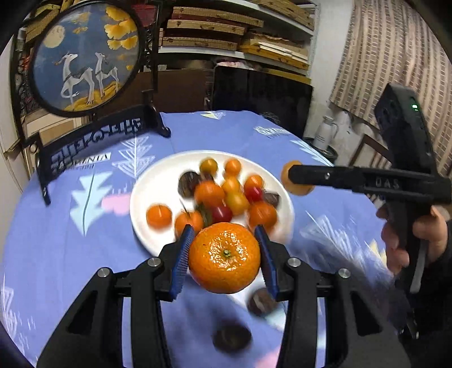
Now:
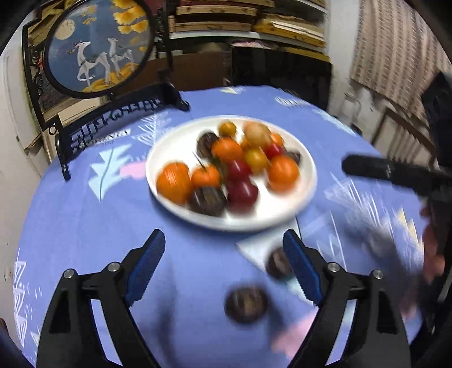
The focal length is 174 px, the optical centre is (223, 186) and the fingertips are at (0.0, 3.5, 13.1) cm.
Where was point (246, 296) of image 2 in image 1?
[232, 334]
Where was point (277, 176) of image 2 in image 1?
[257, 222]
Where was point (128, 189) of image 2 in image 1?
[111, 226]
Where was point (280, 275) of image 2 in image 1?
[260, 313]
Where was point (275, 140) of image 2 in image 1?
[255, 182]
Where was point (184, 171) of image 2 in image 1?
[167, 215]
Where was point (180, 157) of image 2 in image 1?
[163, 199]
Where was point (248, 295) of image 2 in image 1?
[234, 333]
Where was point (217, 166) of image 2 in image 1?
[200, 210]
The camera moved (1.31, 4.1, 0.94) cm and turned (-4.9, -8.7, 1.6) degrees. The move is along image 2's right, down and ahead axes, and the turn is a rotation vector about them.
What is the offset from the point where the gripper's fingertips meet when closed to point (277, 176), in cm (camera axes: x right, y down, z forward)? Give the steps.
Same point in image 1: (257, 222)
Lens distortion: small
With the camera's turn undone = (257, 222) rotated by (4.9, 8.7, -1.6) degrees = (286, 207)
Parallax in y = 207 - 176 = 31 px
Pixels from centre = 207 - 186 = 21 px
Depth = (focal length * move down - pixels from centre * move ahead) / parallax = (174 * 4.1 - 21 * 0.94) / 31 = (713.4 - 19.74) / 31 = 693.66 / 31 = 22.4 cm
Right of the camera ~ 7.2 cm
Down from the camera ~ -1.3 cm
From the fingertips = (right, down, depth) - fingertips = (7.2, -1.3, 22.4) - (0.0, 3.5, 13.1) = (7.2, -4.8, 9.3) cm
Would closing now pinch that exact spot? no
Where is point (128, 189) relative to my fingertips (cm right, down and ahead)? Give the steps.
Same point in image 1: (111, 226)
Lens distortion: too large to triangulate
Depth by eye ~ 24.8 cm
Right of the camera ~ -15.1 cm
Down from the camera ~ 0.5 cm
From the fingertips = (right, down, depth) - fingertips = (-15.1, 0.5, 24.8) - (0.0, 3.5, 13.1) = (-15.1, -3.0, 11.7) cm
Would closing now pinch that exact spot? no
